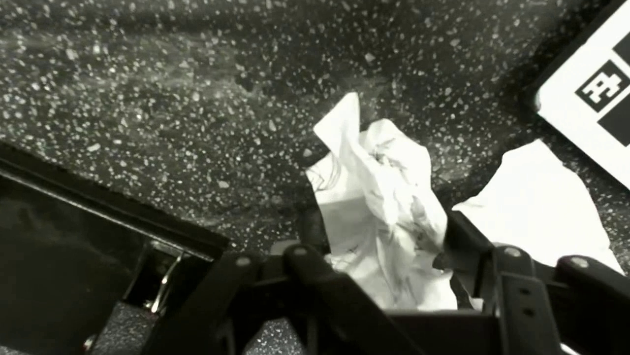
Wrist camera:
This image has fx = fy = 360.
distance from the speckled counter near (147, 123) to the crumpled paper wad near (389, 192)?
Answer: The 3D distance between the speckled counter near (147, 123) and the crumpled paper wad near (389, 192) comes to 4.5 inches.
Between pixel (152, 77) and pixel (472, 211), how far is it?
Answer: The 3D distance between pixel (472, 211) and pixel (152, 77) comes to 6.2 inches.
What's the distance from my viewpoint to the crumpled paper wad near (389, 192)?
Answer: The z-distance from the camera to the crumpled paper wad near (389, 192) is 6.0 inches.
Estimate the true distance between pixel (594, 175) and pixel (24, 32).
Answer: A straight line from pixel (594, 175) to pixel (24, 32) would be 10.3 inches long.
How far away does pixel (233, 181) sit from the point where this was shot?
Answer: Pixel (233, 181) is at a depth of 7.2 inches.
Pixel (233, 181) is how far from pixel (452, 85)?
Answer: Pixel (452, 85) and pixel (233, 181) sit about 4.4 inches from each other.
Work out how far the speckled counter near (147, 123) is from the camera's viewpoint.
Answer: In this image, the depth of the speckled counter near (147, 123) is roughly 6.6 inches.
